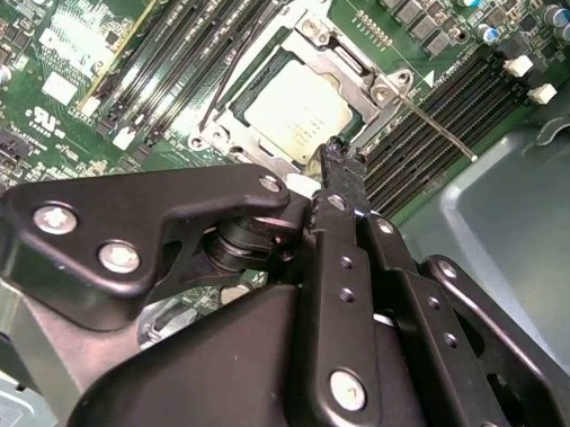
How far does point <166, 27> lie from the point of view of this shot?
Around 7.8 in
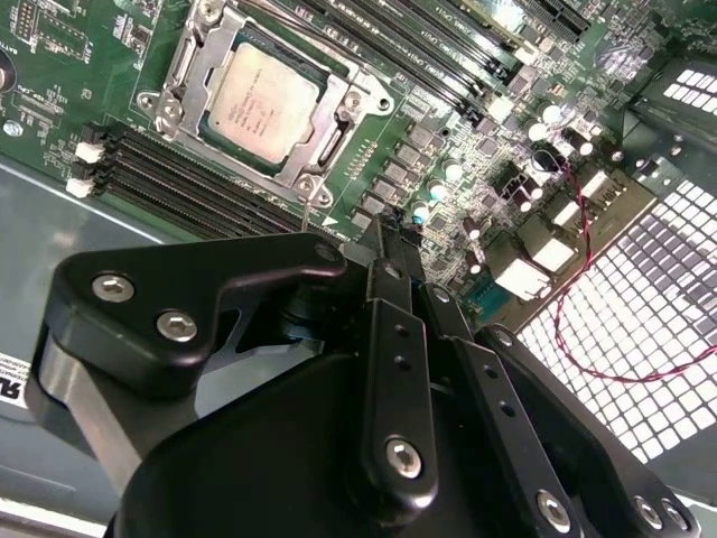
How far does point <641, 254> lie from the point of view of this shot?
Around 7.2 in
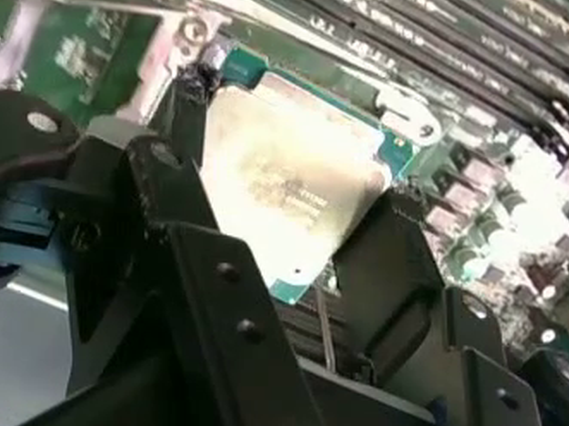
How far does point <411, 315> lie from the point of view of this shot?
Around 5.1 in
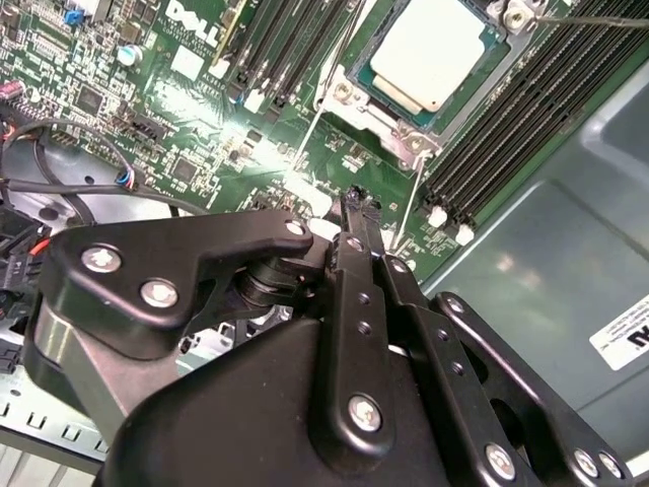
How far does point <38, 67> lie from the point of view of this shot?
Around 7.9 in
